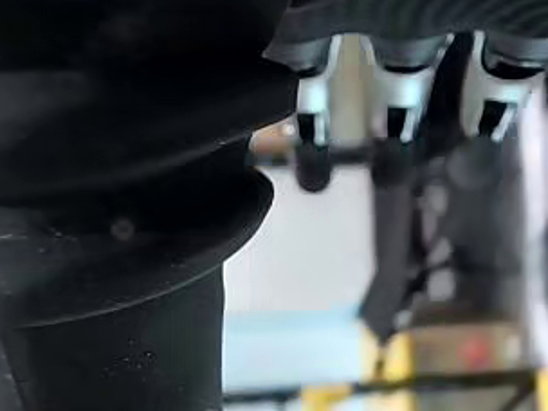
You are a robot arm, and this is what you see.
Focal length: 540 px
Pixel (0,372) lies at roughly 6.1 centimeters from the camera.
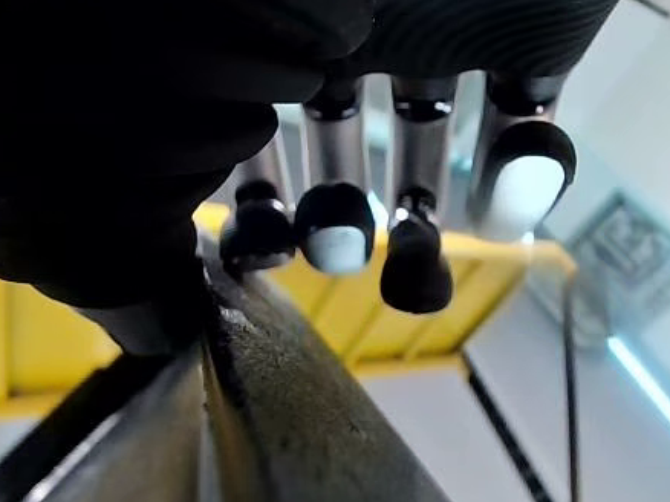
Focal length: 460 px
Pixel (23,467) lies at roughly 6.3 centimeters from the camera.
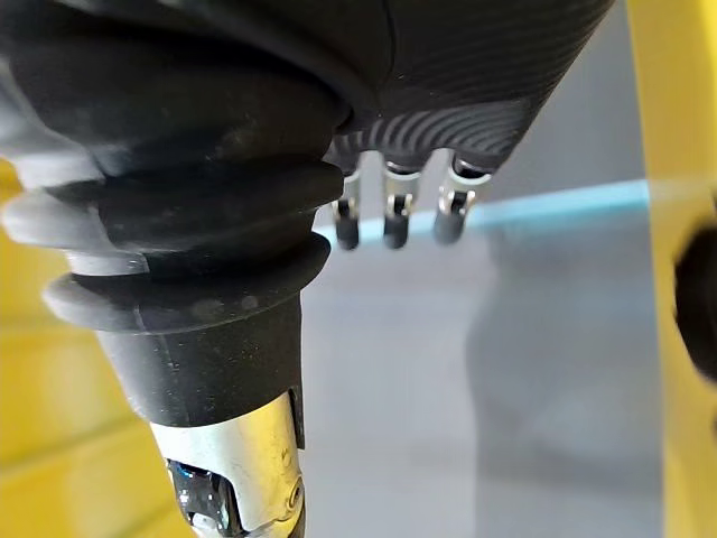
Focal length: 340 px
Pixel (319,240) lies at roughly 8.1 centimeters from the camera.
